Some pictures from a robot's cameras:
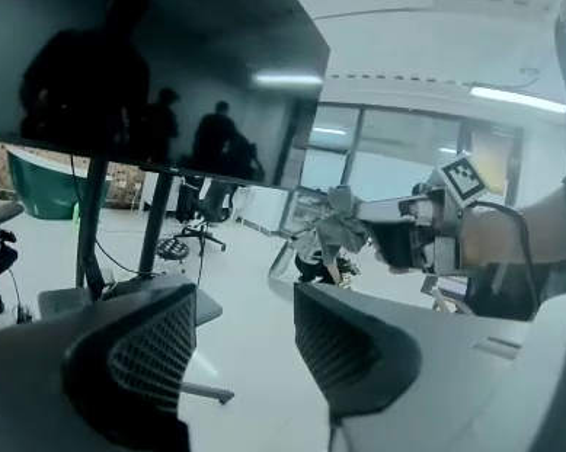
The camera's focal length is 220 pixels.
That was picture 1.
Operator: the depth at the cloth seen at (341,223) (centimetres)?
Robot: roughly 30.3 cm
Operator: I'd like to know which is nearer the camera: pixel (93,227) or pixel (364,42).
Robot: pixel (93,227)
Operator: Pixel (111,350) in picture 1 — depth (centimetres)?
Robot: roughly 4.6 cm
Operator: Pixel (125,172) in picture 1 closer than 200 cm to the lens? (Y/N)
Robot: N
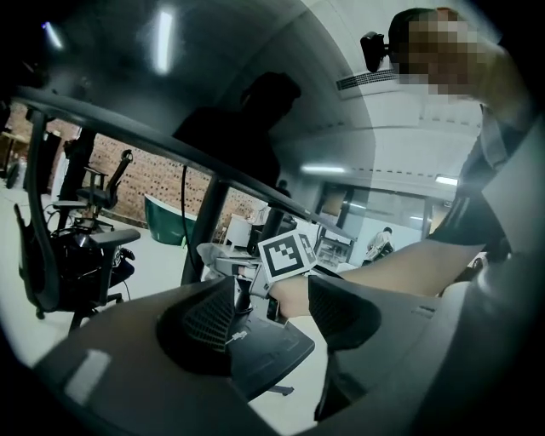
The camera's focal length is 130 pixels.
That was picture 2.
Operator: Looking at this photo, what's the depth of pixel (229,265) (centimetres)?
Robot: roughly 22.3 cm
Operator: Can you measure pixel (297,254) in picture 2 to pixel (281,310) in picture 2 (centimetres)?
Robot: roughly 10.4 cm
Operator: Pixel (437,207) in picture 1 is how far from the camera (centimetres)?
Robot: roughly 26.1 cm
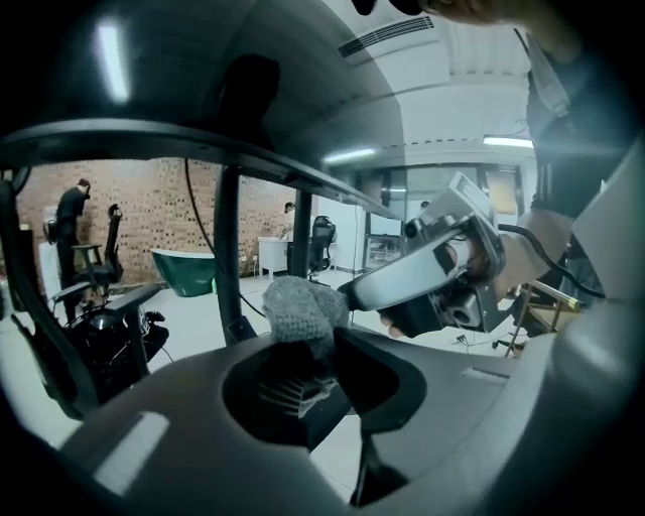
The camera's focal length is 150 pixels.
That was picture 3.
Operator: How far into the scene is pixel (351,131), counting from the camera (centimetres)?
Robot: roughly 29.0 cm
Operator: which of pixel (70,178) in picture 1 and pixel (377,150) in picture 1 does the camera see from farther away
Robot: pixel (377,150) in picture 1
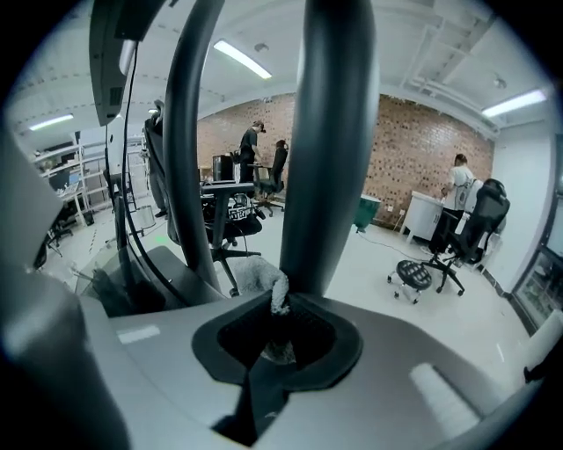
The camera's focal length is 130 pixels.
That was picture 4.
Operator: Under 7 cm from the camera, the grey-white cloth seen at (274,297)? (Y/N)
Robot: N
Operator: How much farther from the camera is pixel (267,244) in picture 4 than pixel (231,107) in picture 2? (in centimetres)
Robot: 141.9 cm
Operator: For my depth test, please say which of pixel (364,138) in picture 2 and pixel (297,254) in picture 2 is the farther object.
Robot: pixel (364,138) in picture 2
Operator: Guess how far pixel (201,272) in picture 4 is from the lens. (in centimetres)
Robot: roughly 22.7 cm
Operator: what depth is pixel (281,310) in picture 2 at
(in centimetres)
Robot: roughly 18.5 cm
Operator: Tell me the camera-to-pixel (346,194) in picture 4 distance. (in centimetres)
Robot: roughly 6.1 cm
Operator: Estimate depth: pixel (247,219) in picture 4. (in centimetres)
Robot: roughly 77.2 cm
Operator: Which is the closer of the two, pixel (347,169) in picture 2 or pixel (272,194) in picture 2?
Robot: pixel (272,194) in picture 2
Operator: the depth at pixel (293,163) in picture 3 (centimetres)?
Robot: roughly 19.7 cm
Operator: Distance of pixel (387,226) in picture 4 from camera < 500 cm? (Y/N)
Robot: Y
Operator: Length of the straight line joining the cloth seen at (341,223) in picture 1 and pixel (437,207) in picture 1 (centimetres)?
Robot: roughly 12.6 cm
